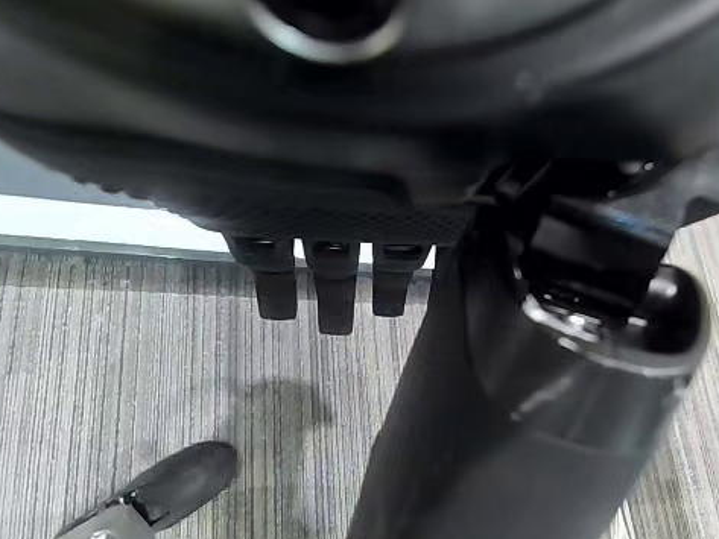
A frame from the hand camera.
How far apart are the surface at (464, 395) and the surface at (151, 365) in real space, point to point in mm?
=> 606 millimeters
What is the true 3D distance from the surface at (66, 313) to the surface at (277, 375) in mm?
=> 265 millimeters
Find the depth of the surface at (66, 313). Give it in mm.
=> 588 millimeters
Camera-to-surface at (464, 395) range in mm?
=> 62 millimeters
